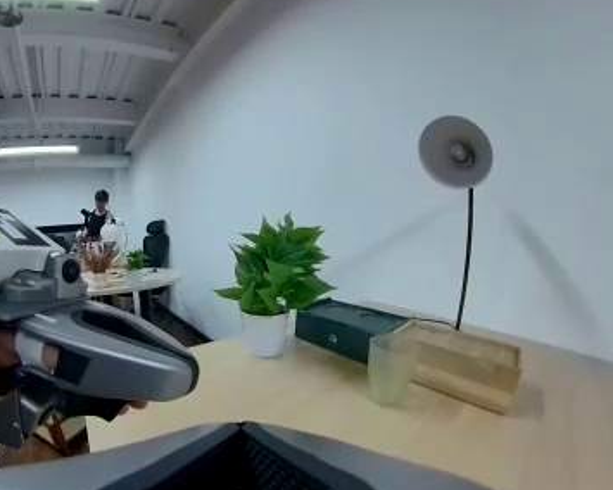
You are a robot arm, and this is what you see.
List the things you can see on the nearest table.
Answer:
Potted plant, dark green box, translucent cup, wooden box, lamp
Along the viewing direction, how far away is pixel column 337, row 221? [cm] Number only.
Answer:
113
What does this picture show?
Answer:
It shows a room with a plant, boxes, a cup and a lamp on a wooden table, and a person in the background.
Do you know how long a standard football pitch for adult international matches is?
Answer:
It is between 100 and 110 metres long.
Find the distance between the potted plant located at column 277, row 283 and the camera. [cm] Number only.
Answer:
44
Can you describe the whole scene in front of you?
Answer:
A light wooden table stands against a pale wall, holding a leafy green plant in a white pot, a dark green box, a translucent cup, a wooden box and a lamp. Part of a grey device is close by on the left. In the background, a person in a dark cap stands near a white table with more plants and a black chair.
